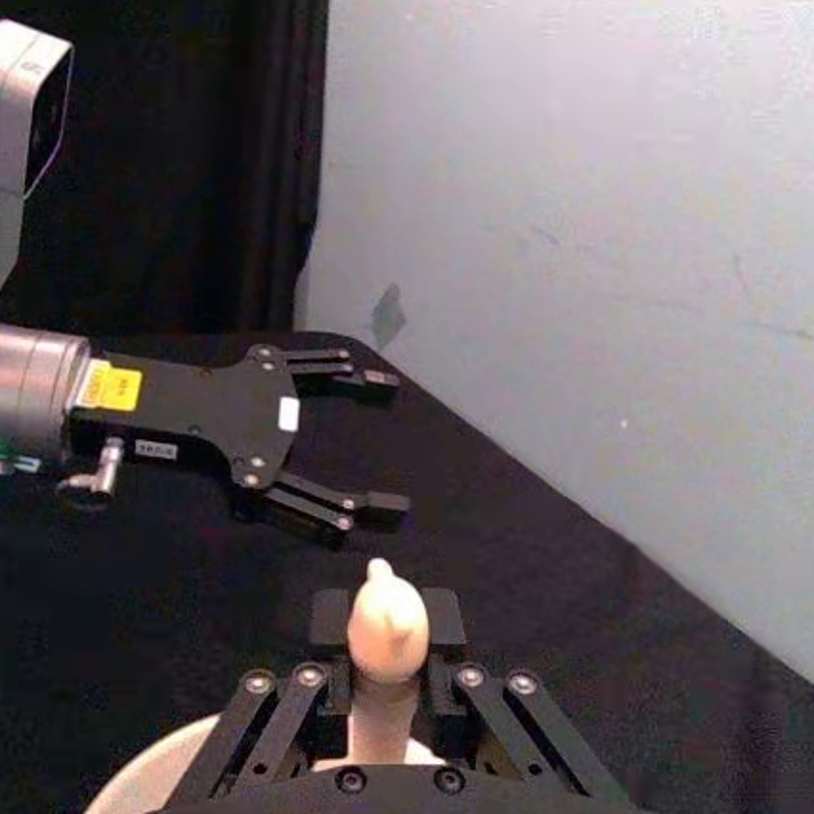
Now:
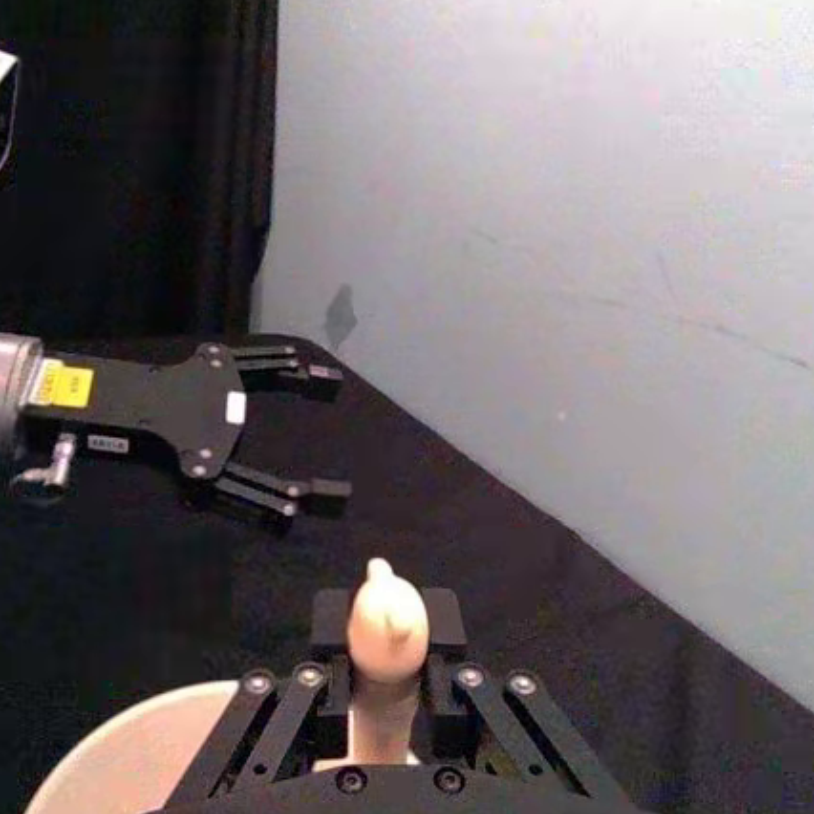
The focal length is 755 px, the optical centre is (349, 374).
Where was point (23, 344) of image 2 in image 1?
[71, 344]
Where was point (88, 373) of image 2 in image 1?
[137, 375]
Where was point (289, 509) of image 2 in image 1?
[344, 522]
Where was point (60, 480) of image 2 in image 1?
[107, 487]
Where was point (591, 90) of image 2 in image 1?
[664, 80]
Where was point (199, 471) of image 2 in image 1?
[251, 480]
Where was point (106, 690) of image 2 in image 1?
[152, 706]
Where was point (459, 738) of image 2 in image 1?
on the gripper
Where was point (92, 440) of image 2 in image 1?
[140, 445]
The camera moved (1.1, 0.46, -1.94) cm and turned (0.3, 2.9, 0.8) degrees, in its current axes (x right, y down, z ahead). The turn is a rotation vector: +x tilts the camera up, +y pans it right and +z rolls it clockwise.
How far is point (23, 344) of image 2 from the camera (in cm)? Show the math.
In image 1: (71, 344)
Lens distortion: small
With the camera's turn undone = (71, 344) rotated by (-0.3, -2.9, -0.8) degrees = (26, 352)
Parallax in y = 352 − 344 = 8 px, too small to triangulate
Depth ≈ 33.2 cm
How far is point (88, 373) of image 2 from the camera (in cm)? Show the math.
In image 1: (137, 375)
Lens distortion: small
With the camera's turn undone = (137, 375) rotated by (-0.3, -2.9, -0.8) degrees = (95, 382)
Parallax in y = 382 − 373 = 9 px, too small to triangulate
Depth ≈ 34.7 cm
